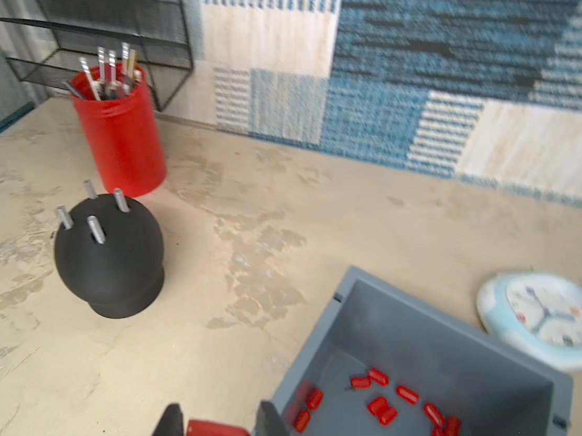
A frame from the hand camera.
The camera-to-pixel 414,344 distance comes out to 32.4 cm.
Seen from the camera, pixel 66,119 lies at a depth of 64.9 cm.
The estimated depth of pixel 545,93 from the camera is 52.0 cm.
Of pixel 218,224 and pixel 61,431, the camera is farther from pixel 218,224.
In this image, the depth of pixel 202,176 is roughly 55.8 cm.
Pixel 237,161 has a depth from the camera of 59.2 cm.
